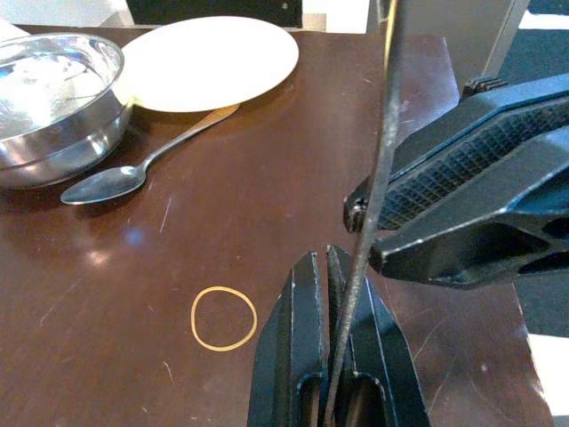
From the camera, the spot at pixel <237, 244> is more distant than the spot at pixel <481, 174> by 16.8 cm.
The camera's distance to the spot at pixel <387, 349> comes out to 7.1 cm.
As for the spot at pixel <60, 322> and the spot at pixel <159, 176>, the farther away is the spot at pixel <159, 176>.
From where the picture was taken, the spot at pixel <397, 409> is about 6.2 cm away.
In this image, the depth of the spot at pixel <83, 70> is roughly 31.0 cm.
